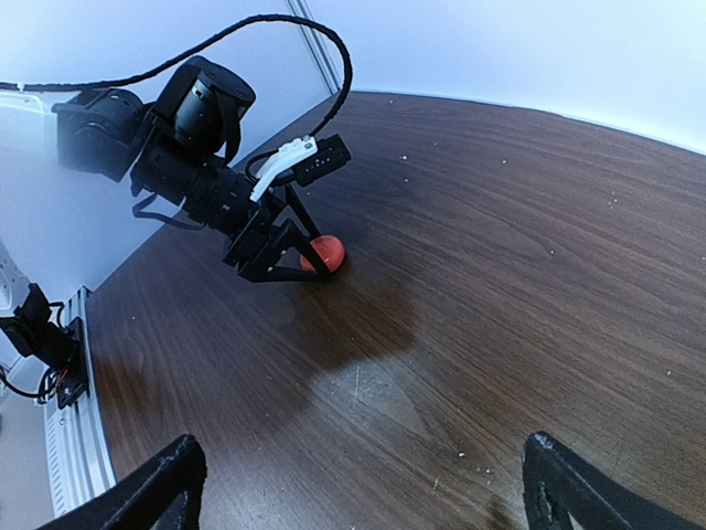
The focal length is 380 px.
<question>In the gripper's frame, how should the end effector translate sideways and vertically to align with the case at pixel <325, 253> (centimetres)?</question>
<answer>3.6 to the left, 5.8 down</answer>
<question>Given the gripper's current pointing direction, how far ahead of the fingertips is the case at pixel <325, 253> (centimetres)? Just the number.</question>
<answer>29.3</answer>
